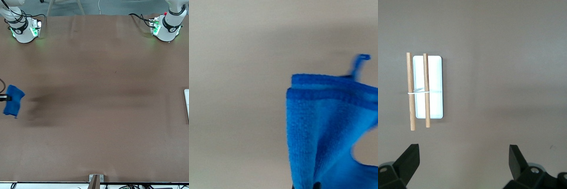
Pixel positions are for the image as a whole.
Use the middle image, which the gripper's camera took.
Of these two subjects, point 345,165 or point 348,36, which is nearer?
point 345,165

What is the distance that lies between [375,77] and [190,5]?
0.364 metres

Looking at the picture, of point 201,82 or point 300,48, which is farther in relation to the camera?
point 201,82

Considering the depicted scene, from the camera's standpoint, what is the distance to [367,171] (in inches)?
7.09

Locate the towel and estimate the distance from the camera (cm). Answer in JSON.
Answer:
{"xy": [332, 139], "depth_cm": 15.7}

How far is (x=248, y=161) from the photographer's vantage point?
533 mm

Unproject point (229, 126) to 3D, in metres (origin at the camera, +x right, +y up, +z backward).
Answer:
(-0.116, -0.071, -0.522)

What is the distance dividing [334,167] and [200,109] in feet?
1.433

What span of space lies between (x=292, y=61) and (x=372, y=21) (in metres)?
0.147

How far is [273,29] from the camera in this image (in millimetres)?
400

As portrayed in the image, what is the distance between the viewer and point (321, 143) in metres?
0.156

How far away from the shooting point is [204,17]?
1.508 feet

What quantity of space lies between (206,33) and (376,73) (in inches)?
12.78

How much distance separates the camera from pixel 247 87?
46.6 cm

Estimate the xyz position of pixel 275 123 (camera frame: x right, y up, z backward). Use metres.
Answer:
(-0.014, -0.059, -0.462)

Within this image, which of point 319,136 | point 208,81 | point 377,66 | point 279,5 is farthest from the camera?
point 208,81

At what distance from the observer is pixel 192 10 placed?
1.535ft

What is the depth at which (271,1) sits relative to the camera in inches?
15.25
